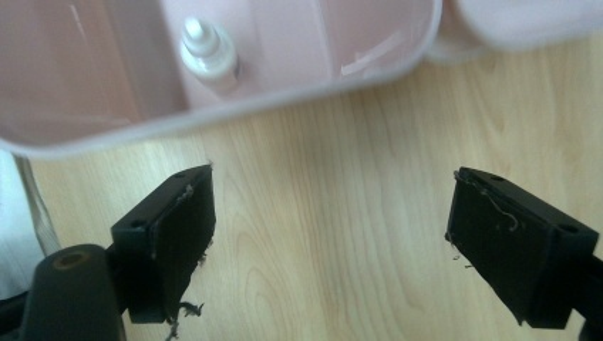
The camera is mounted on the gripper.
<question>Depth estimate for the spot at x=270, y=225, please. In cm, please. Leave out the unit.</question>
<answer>23.7</answer>
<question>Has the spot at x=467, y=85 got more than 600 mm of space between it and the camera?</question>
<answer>no</answer>
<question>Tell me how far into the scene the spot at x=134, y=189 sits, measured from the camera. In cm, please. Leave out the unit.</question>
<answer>22.1</answer>
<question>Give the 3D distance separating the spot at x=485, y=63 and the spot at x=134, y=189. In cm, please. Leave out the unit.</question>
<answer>28.6</answer>
